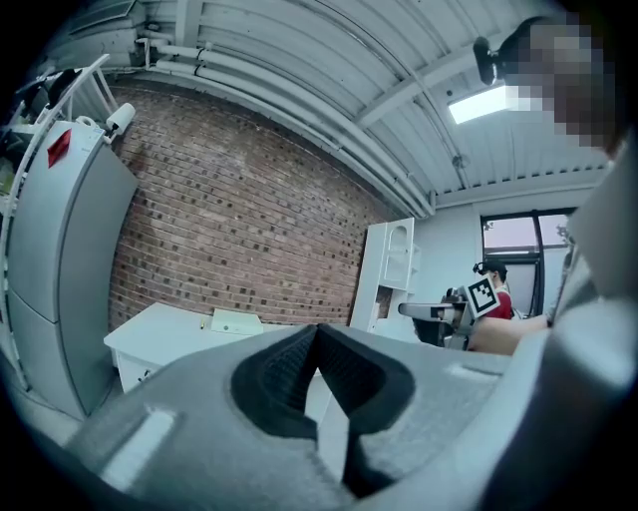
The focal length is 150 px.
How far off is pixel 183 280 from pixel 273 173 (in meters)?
1.093

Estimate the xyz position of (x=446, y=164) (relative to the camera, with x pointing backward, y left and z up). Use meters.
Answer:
(-1.433, -1.645, 1.173)

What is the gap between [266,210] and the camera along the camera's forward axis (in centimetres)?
114.9

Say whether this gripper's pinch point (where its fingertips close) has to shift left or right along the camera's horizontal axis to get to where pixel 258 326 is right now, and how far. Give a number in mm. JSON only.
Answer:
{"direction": "left", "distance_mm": 406}

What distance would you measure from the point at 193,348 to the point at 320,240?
1.227 meters

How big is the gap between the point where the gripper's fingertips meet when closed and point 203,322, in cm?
108.1

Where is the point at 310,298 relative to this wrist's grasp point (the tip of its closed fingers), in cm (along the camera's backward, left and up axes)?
(-124.3, 8.9, -35.8)

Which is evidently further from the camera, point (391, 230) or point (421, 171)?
point (421, 171)

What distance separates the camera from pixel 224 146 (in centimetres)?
94.1

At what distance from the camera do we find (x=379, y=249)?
57.53 inches

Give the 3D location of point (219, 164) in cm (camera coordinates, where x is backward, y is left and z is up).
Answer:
(-93.8, 77.0, 69.9)

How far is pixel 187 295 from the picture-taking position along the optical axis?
0.842 meters

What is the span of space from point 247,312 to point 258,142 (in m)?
1.439

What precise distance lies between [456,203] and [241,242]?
283.2cm

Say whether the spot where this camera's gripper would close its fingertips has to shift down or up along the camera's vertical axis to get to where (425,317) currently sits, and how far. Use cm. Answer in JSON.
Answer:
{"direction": "down", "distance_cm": 7.2}

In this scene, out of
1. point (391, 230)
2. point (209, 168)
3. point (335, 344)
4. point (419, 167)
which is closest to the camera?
point (335, 344)

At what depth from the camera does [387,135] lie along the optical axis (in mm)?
1367

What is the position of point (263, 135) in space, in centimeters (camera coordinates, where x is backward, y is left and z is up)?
(-110.4, 50.1, 107.6)

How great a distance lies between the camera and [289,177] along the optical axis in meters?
1.244

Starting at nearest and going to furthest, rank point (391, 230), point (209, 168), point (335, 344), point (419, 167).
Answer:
point (335, 344) < point (209, 168) < point (391, 230) < point (419, 167)

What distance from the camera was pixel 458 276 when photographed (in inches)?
61.12

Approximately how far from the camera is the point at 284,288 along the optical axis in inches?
48.37

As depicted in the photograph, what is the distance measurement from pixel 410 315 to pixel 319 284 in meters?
1.164

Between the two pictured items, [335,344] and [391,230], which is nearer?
[335,344]

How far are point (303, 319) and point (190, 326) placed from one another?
902mm

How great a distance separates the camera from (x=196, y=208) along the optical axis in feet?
2.868

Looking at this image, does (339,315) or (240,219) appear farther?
(339,315)
